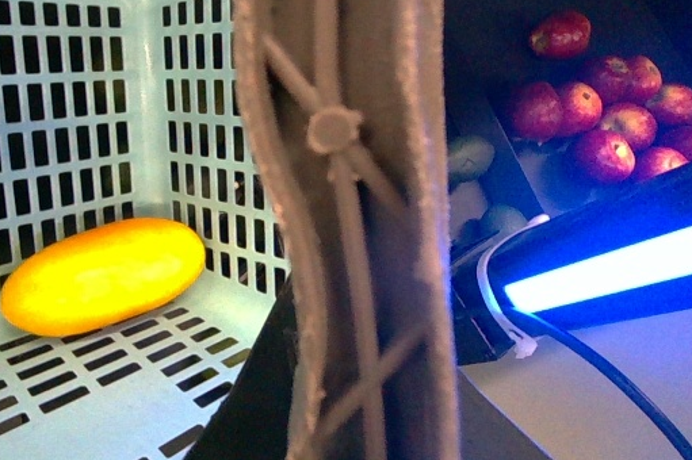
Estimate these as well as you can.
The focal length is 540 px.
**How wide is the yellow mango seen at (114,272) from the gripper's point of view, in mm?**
Just about 54 millimetres.

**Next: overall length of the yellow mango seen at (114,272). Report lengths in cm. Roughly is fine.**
close to 12 centimetres

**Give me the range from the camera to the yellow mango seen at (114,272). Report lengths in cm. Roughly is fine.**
31 centimetres from the camera.

